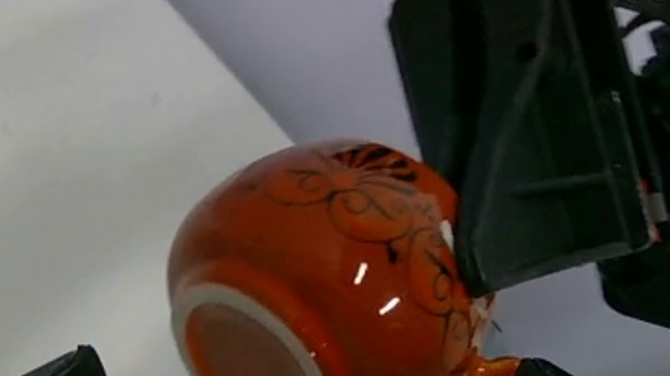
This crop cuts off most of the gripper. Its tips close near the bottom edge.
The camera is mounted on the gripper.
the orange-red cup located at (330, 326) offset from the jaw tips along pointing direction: 0.4 in.
